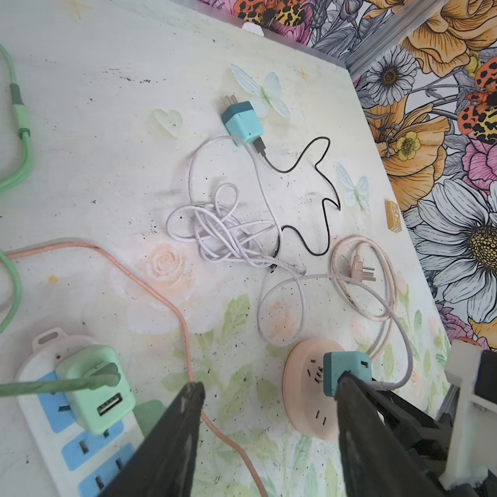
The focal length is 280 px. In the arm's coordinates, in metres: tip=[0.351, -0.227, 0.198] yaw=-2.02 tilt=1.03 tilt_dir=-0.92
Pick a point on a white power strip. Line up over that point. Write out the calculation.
White power strip: pixel (85, 459)
Going straight down, the gripper lands at: (129, 383)
Error right in the picture ≈ -0.026 m
Error up in the picture ≈ -0.040 m
Picture right, in the arm's axes = (cos(yaw), sin(yaw)) = (cos(-2.02), sin(-2.02)) = (-0.434, -0.901)
Picture up, in the arm's axes = (-sin(yaw), cos(yaw)) = (0.901, -0.434)
Move = error right × picture right + error up × picture up = -0.026 × (-0.434, -0.901) + (-0.040) × (0.901, -0.434) = (-0.025, 0.041) m
New position = tip + move = (0.351, -0.227) + (-0.025, 0.041) = (0.326, -0.186) m
Distance to move = √((-0.025)² + 0.041²) = 0.048 m
Already lined up (within 0.02 m)? 0.048 ≥ 0.02, so no
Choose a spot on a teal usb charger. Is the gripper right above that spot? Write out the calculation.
Teal usb charger: pixel (240, 119)
Going straight down, the gripper lands at: (129, 383)
Error right in the picture ≈ 0.075 m
Error up in the picture ≈ 0.284 m
Picture right, in the arm's axes = (cos(yaw), sin(yaw)) = (cos(-2.02), sin(-2.02)) = (-0.434, -0.901)
Picture up, in the arm's axes = (-sin(yaw), cos(yaw)) = (0.901, -0.434)
Move = error right × picture right + error up × picture up = 0.075 × (-0.434, -0.901) + 0.284 × (0.901, -0.434) = (0.223, -0.191) m
New position = tip + move = (0.351, -0.227) + (0.223, -0.191) = (0.574, -0.418) m
Distance to move = √(0.223² + (-0.191)²) = 0.294 m
Lined up (within 0.02 m)? 0.294 ≥ 0.02, so no
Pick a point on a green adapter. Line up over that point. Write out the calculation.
Green adapter: pixel (102, 406)
Going straight down, the gripper lands at: (129, 383)
Error right in the picture ≈ -0.031 m
Error up in the picture ≈ -0.008 m
Picture right, in the arm's axes = (cos(yaw), sin(yaw)) = (cos(-2.02), sin(-2.02)) = (-0.434, -0.901)
Picture up, in the arm's axes = (-sin(yaw), cos(yaw)) = (0.901, -0.434)
Move = error right × picture right + error up × picture up = -0.031 × (-0.434, -0.901) + (-0.008) × (0.901, -0.434) = (0.006, 0.031) m
New position = tip + move = (0.351, -0.227) + (0.006, 0.031) = (0.357, -0.196) m
Distance to move = √(0.006² + 0.031²) = 0.032 m
Already lined up (within 0.02 m)? 0.032 ≥ 0.02, so no
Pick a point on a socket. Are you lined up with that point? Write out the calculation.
Socket: pixel (309, 406)
Going straight down, the gripper lands at: (129, 383)
Error right in the picture ≈ 0.178 m
Error up in the picture ≈ -0.026 m
Picture right, in the arm's axes = (cos(yaw), sin(yaw)) = (cos(-2.02), sin(-2.02)) = (-0.434, -0.901)
Picture up, in the arm's axes = (-sin(yaw), cos(yaw)) = (0.901, -0.434)
Move = error right × picture right + error up × picture up = 0.178 × (-0.434, -0.901) + (-0.026) × (0.901, -0.434) = (-0.101, -0.149) m
New position = tip + move = (0.351, -0.227) + (-0.101, -0.149) = (0.250, -0.376) m
Distance to move = √((-0.101)² + (-0.149)²) = 0.180 m
Lined up (within 0.02 m)? 0.180 ≥ 0.02, so no
